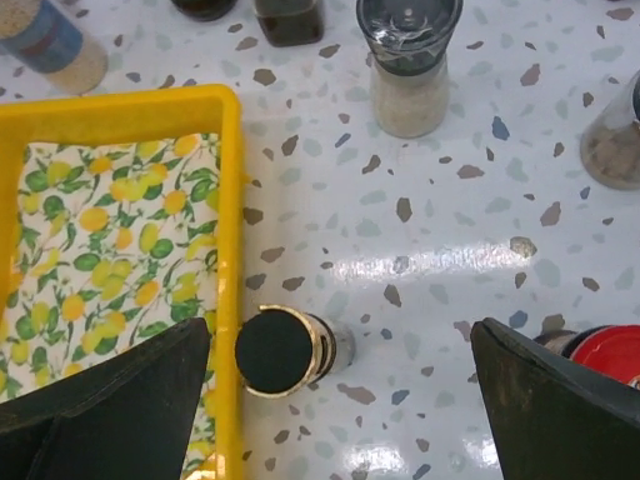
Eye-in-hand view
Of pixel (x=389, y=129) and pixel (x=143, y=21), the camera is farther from pixel (x=143, y=21).
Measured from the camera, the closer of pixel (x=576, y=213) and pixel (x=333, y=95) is pixel (x=576, y=213).
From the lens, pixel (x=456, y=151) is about 40.6 centimetres away.
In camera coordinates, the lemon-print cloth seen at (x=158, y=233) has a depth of 40.2 centimetres.
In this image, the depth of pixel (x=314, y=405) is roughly 38.4 centimetres.
